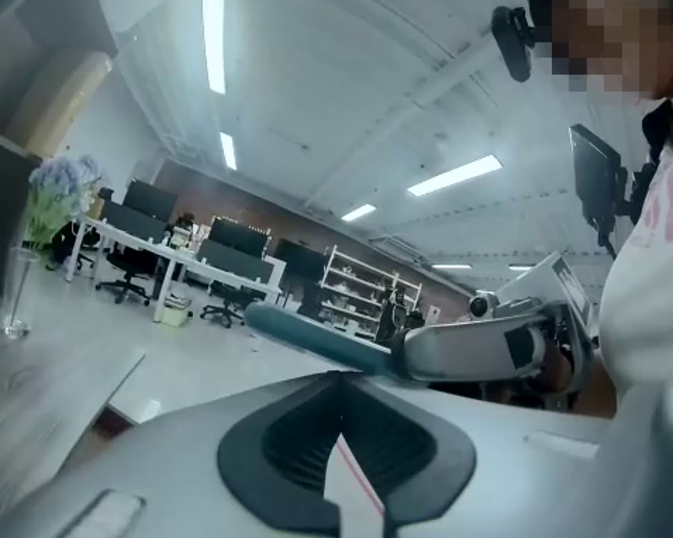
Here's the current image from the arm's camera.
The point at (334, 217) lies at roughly 5151 millimetres from the camera.
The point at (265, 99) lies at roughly 2136 millimetres from the camera.
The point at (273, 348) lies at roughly 2613 millimetres from the camera.
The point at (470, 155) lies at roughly 2054 millimetres from the camera.
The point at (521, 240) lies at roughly 3204 millimetres from the camera.
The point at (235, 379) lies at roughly 1572 millimetres from the camera.
